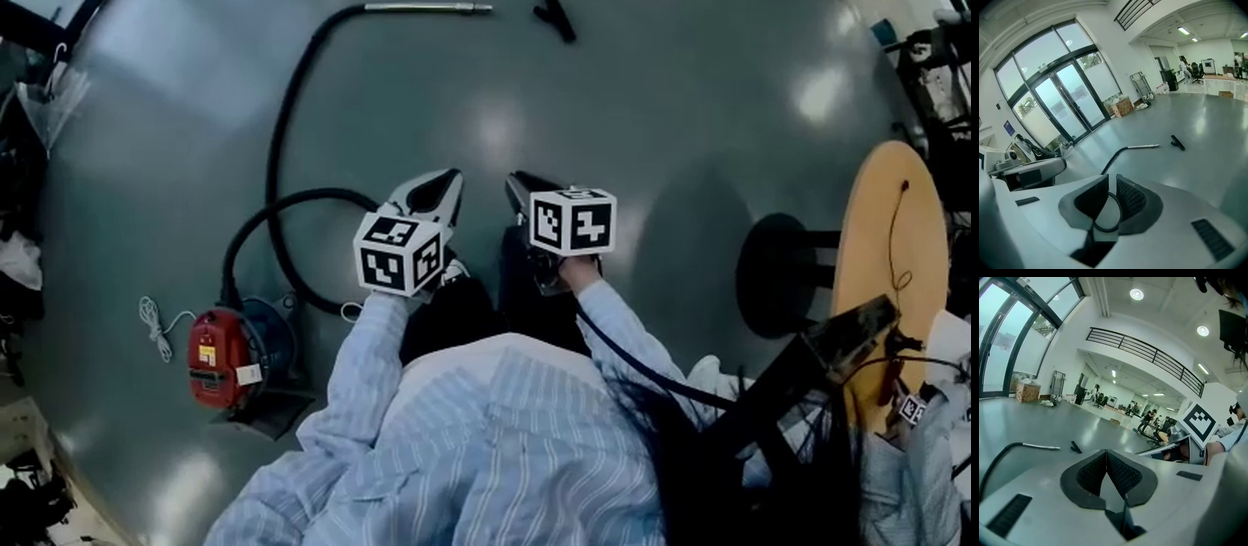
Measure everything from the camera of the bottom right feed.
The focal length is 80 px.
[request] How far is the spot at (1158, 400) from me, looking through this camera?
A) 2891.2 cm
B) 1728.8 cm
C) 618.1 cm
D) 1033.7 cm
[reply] C)
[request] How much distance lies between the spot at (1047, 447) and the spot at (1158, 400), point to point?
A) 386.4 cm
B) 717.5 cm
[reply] B)
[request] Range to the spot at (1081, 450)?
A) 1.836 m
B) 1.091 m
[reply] B)
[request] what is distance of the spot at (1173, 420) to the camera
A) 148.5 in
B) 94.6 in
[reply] B)
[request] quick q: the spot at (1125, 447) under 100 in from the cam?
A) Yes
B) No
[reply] A)
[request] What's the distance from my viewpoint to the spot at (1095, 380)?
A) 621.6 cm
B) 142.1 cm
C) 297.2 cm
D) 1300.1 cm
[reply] A)
